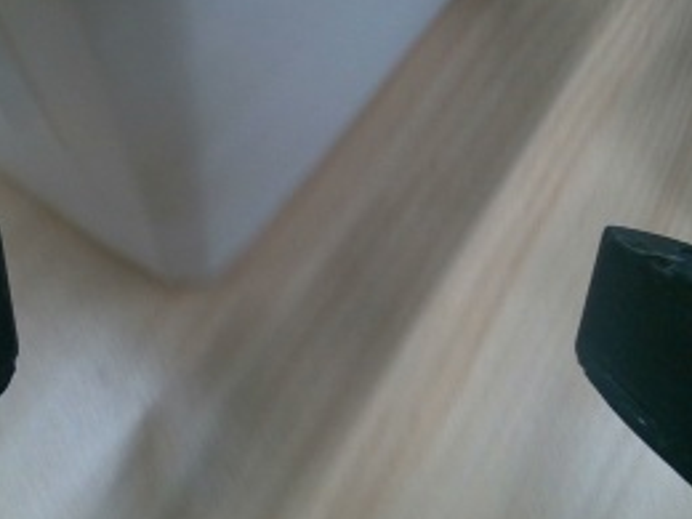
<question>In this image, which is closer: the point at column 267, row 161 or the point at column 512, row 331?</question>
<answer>The point at column 267, row 161.</answer>
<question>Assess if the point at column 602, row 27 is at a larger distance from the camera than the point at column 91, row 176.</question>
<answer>Yes.</answer>
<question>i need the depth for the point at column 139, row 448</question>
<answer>14.4 cm.</answer>
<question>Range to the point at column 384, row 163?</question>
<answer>19.2 cm.</answer>
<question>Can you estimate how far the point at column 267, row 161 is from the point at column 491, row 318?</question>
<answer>8.0 cm.</answer>
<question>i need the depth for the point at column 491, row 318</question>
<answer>17.6 cm.</answer>
